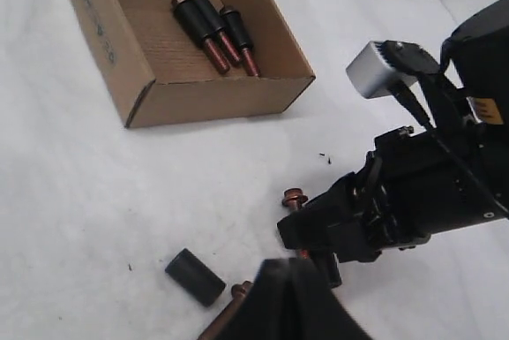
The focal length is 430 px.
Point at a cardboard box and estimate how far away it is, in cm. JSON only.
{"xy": [150, 79], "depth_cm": 26.0}
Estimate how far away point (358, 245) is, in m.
0.255
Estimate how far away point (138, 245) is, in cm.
25.7
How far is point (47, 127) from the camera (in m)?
0.263
